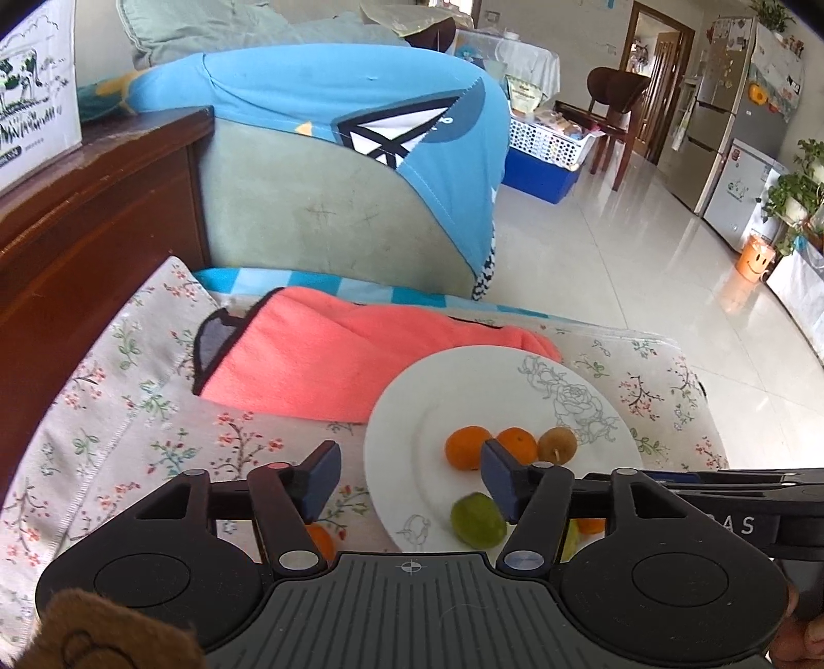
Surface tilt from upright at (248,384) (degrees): 51
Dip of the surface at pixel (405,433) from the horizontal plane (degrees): 17
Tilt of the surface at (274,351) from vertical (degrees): 72
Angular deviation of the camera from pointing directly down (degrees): 50
